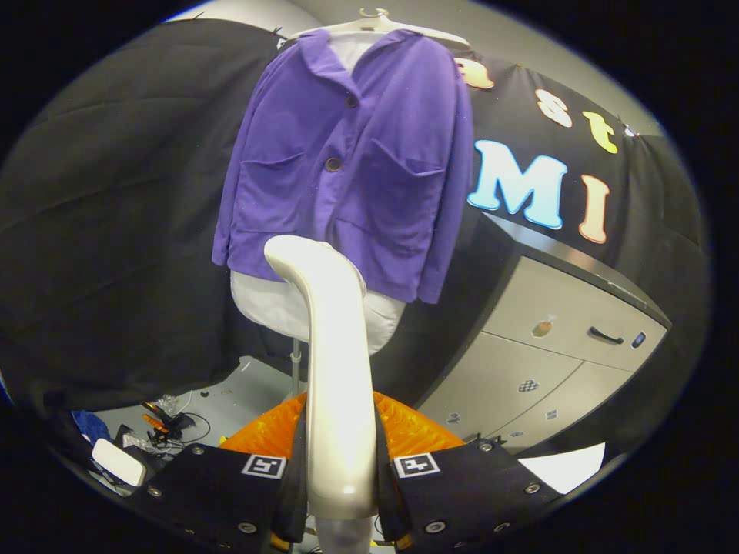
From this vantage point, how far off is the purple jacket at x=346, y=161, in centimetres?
27.7 cm.
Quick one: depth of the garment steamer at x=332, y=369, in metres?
0.109 m.
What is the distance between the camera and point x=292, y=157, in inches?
11.7 in.
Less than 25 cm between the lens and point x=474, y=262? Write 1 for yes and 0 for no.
0
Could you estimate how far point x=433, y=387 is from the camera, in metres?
0.426 m.
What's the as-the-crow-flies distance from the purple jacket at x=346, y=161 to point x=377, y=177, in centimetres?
4.3 cm.
